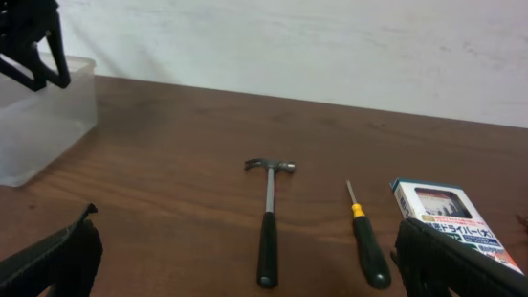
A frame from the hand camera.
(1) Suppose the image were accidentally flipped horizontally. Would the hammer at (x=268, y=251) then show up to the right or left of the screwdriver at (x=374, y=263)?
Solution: right
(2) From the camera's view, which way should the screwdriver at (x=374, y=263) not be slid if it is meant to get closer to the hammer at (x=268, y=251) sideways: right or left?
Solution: right
